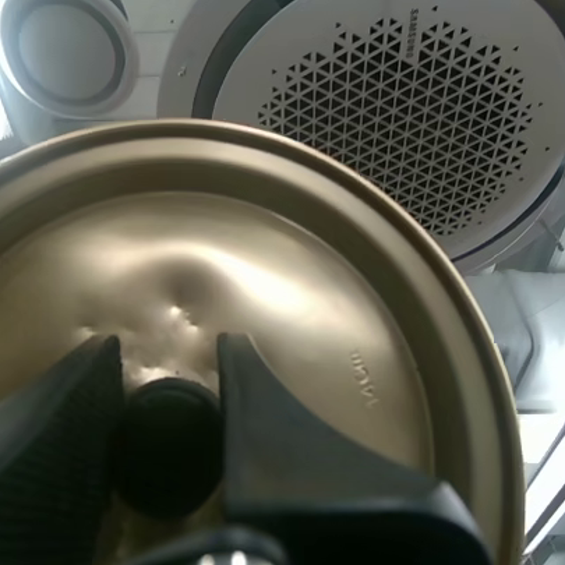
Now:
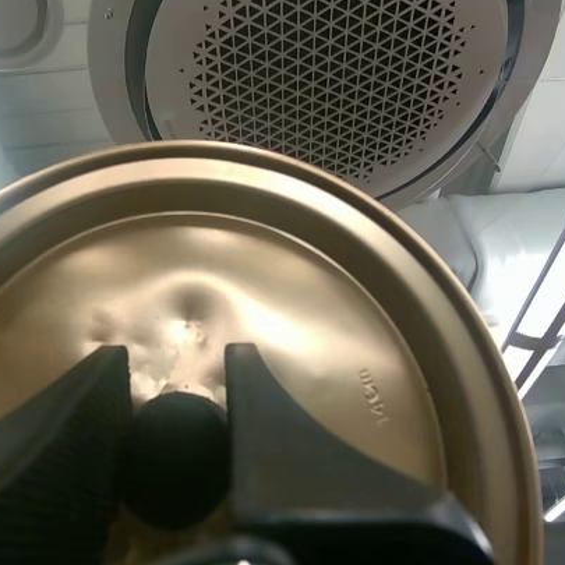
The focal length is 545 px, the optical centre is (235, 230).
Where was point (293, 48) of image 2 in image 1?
[356, 114]
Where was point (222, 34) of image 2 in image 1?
[288, 97]
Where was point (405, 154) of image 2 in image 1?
[462, 225]
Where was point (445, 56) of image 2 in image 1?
[510, 131]
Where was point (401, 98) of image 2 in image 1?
[462, 170]
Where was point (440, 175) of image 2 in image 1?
[498, 249]
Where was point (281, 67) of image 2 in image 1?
[343, 132]
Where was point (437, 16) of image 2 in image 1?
[504, 91]
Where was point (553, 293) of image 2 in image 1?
out of view
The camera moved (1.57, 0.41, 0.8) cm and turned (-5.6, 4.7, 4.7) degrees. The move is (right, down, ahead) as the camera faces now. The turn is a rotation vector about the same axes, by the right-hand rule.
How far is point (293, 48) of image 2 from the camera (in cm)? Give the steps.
Match in image 1: (356, 114)
Lens distortion: small
Without the rotation = (356, 114) rotated by (5.6, -4.7, -4.7) degrees = (300, 51)
Parallax in x = 300 - 293 = 7 px, too small to triangulate
Depth by eye: about 103.7 cm
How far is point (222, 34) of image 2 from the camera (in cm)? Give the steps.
Match in image 1: (288, 97)
Lens distortion: small
Without the rotation = (288, 97) rotated by (5.6, -4.7, -4.7) degrees = (230, 37)
Parallax in x = 230 - 222 = 8 px, too small to triangulate
Depth by eye: about 102.4 cm
